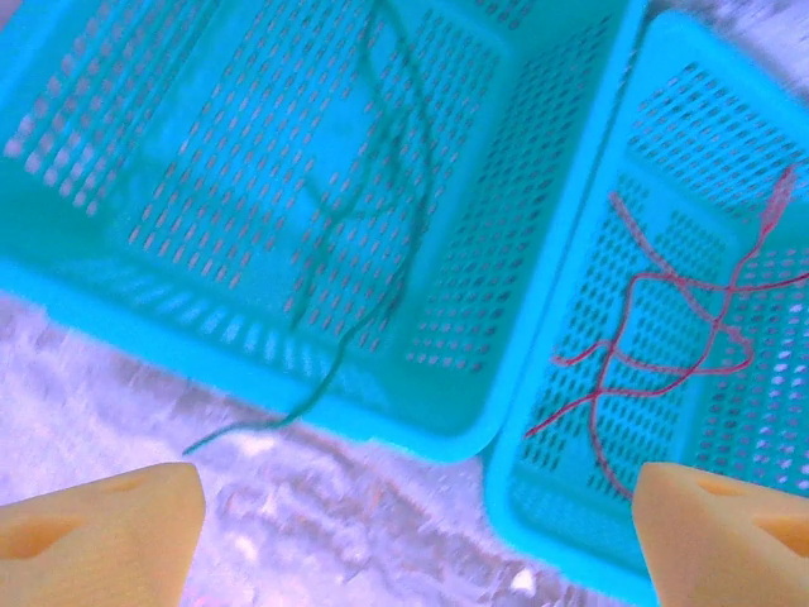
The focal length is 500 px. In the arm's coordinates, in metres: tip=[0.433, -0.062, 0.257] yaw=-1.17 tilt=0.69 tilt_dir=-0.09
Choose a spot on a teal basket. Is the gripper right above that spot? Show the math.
Teal basket: pixel (703, 139)
Spot straight below the gripper: (307, 426)
Gap right in the image ≈ 0.307 m
Gap up in the image ≈ 0.206 m
Image right, in the arm's axes = (cos(yaw), sin(yaw)) = (cos(-1.17), sin(-1.17)) = (0.390, -0.921)
Image up, in the arm's axes = (-sin(yaw), cos(yaw)) = (0.921, 0.390)
Move = gap right · image right + gap up · image up = 0.307 · (0.390, -0.921) + 0.206 · (0.921, 0.390) = (0.309, -0.202) m
Target = tip + move = (0.433, -0.062) + (0.309, -0.202) = (0.742, -0.264) m
Length of the move = √(0.309² + (-0.202)²) = 0.369 m
Lined up (within 0.02 m)? 0.369 ≥ 0.02, so no
